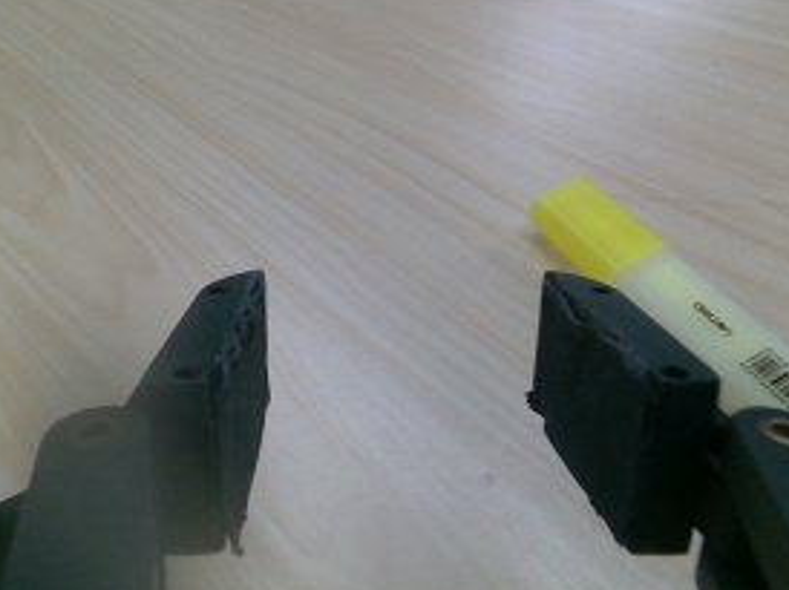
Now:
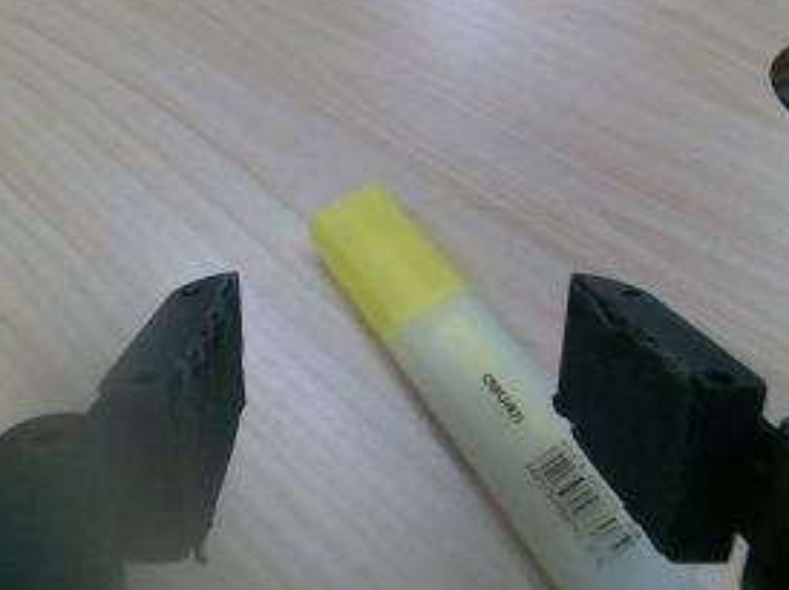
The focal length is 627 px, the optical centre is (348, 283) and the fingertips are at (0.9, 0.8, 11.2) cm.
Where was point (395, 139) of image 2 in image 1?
[581, 152]
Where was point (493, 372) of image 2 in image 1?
[702, 301]
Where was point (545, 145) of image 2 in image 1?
[708, 154]
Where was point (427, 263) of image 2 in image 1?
[634, 228]
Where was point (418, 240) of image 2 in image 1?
[623, 213]
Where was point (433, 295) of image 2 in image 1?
[642, 250]
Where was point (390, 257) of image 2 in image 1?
[603, 225]
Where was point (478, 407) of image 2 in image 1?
[692, 325]
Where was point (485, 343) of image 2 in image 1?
[690, 282]
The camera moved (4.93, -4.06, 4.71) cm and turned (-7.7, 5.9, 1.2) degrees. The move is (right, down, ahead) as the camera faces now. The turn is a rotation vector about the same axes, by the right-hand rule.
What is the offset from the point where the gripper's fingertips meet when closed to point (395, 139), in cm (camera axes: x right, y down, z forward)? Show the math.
In image 1: (581, 152)
Lens distortion: small
Corrected for the turn = (581, 152) rotated by (7.7, -5.9, -1.2) degrees = (514, 62)
Parallax in x = 514 - 395 = 119 px
Pixels from centre = 514 - 348 = 166 px
Depth = (focal length * move right - pixels from centre * move ahead) / parallax = (627 * 4.93 - 166 * 4.71) / 119 = (3091.11 - 781.86) / 119 = 2309.25 / 119 = 19.4 cm
Right of the camera = (x - centre x) * depth / focal length = (395 - 348) * 19.4 / 627 = 1.5 cm
Down from the camera = (y - centre y) * depth / focal length = (139 - 283) * 19.4 / 627 = -4.5 cm
From the fingertips = (right, down, depth) - fingertips = (1.5, -4.5, 19.4) - (0.9, 0.8, 11.2) = (0.6, -5.3, 8.2) cm
Between the fingers? no
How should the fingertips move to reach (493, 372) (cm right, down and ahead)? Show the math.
In image 1: (702, 301)
Lens distortion: small
Corrected for the turn = (702, 301) rotated by (7.7, -5.9, -1.2) degrees = (622, 211)
Parallax in y = 211 - 372 = -161 px
Pixels from centre = 211 - 283 = -72 px
Depth = (focal length * move down - pixels from centre * move ahead) / parallax = (627 * (-4.06) - (-72) * 4.71) / (-161) = (-2545.62 - (-339.12)) / (-161) = -2206.5 / (-161) = 13.7 cm
Right of the camera = (x - centre x) * depth / focal length = (493 - 348) * 13.7 / 627 = 3.2 cm
Down from the camera = (y - centre y) * depth / focal length = (372 - 283) * 13.7 / 627 = 1.9 cm
From the fingertips = (right, down, depth) - fingertips = (3.2, 1.9, 13.7) - (0.9, 0.8, 11.2) = (2.3, 1.1, 2.5) cm
Between the fingers? no
